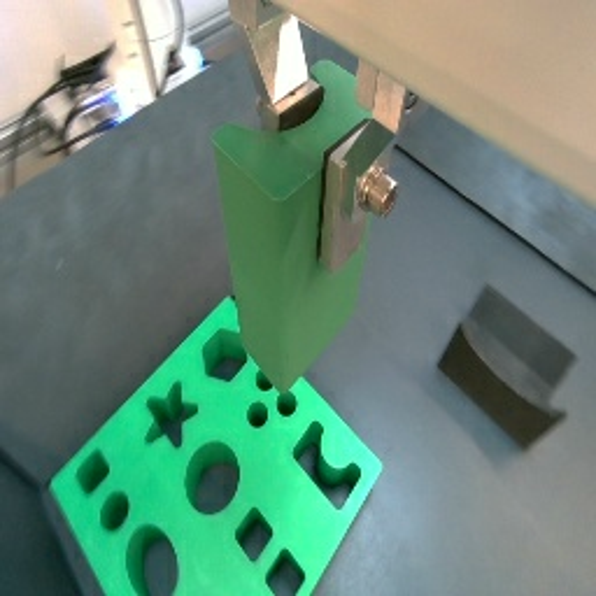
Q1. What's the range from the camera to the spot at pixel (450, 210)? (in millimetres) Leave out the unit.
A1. 585

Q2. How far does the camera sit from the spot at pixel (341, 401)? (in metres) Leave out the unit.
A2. 0.441

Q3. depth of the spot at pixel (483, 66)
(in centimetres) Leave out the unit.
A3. 5.9

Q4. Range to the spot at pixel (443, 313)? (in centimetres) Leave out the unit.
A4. 49.8

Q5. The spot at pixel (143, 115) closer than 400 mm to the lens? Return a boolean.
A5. False

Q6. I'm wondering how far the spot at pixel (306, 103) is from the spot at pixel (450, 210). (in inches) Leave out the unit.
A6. 20.5

